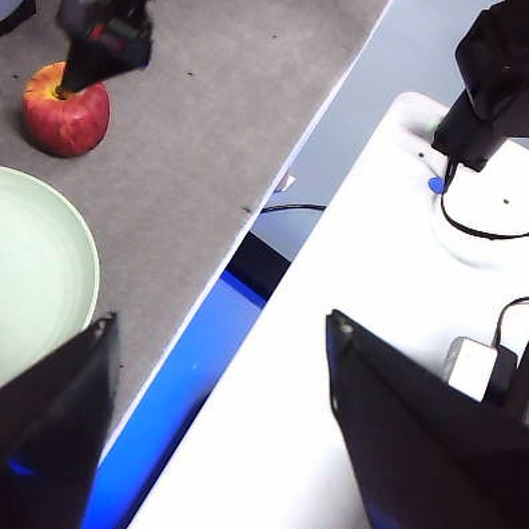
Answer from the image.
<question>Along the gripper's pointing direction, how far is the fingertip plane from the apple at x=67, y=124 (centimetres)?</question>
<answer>37.6 cm</answer>
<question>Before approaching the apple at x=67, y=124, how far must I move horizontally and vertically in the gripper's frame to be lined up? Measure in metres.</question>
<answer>Left by 0.127 m and down by 0.036 m</answer>
